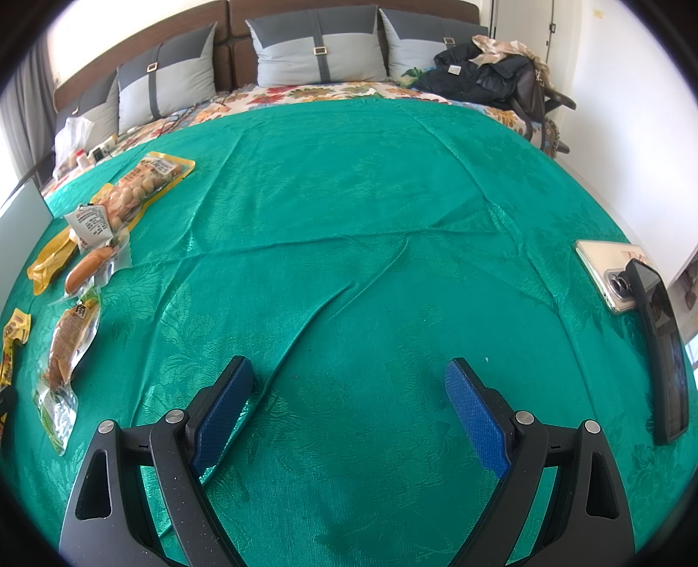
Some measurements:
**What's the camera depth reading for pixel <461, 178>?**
approx. 21.9 centimetres

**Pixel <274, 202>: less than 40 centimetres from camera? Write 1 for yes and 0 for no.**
1

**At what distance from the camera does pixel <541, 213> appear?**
approx. 19.2 centimetres

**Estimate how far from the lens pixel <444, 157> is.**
approx. 24.6 centimetres

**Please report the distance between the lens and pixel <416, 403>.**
approx. 10.7 centimetres

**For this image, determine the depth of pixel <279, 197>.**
approx. 19.9 centimetres

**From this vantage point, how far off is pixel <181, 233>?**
approx. 17.9 centimetres

